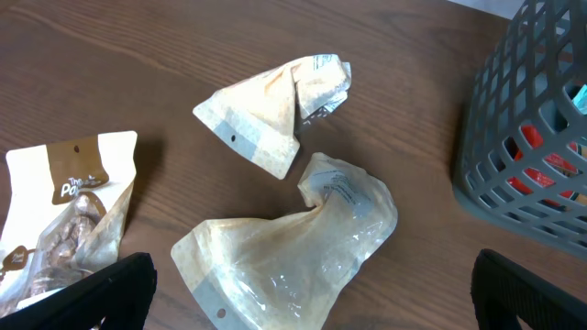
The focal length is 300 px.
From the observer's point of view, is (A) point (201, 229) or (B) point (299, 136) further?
(B) point (299, 136)

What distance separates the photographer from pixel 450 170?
0.368 metres

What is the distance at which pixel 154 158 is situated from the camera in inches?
13.49

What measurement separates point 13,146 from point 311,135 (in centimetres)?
34.4

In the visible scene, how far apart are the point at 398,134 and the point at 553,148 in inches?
7.42

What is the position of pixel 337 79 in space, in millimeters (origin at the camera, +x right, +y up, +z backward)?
(54, 109, -377)

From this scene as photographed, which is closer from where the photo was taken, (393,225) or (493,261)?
(493,261)

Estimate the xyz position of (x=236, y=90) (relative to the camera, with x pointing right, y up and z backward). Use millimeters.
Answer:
(-71, 90, -355)

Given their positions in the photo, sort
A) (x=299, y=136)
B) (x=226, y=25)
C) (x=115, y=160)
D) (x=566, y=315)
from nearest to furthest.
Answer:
(x=566, y=315) < (x=115, y=160) < (x=299, y=136) < (x=226, y=25)

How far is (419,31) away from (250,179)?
371 mm

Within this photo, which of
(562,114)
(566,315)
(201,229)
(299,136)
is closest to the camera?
(566,315)

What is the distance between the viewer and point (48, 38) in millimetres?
411

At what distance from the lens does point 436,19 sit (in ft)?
1.635

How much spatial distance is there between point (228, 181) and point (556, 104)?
0.960ft

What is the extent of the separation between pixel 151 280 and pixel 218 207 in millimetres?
229

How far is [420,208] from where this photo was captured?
0.342 meters

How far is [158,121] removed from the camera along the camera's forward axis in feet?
1.198

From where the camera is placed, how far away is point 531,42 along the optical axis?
0.828ft

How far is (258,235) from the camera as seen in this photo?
26.2cm

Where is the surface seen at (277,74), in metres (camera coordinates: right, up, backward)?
(-0.022, 0.108, -0.355)

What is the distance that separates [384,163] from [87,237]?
0.322 meters

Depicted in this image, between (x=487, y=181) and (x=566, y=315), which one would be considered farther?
(x=487, y=181)

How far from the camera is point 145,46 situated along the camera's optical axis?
419mm
